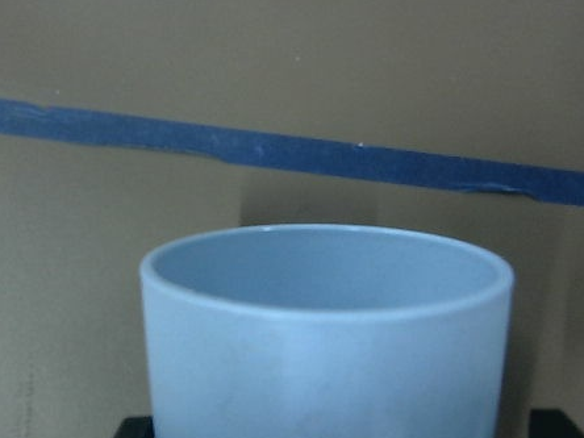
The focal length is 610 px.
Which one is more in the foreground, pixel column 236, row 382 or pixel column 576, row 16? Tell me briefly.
Pixel column 236, row 382.

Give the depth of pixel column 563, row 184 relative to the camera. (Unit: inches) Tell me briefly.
About 7.0 inches from the camera.

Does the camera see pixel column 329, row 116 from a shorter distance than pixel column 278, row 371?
no

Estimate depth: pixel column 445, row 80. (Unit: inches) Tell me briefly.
6.8 inches, roughly.

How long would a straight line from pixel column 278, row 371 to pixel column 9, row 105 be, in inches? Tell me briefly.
Looks like 4.5 inches.

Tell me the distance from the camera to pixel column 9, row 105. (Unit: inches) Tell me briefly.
6.7 inches.

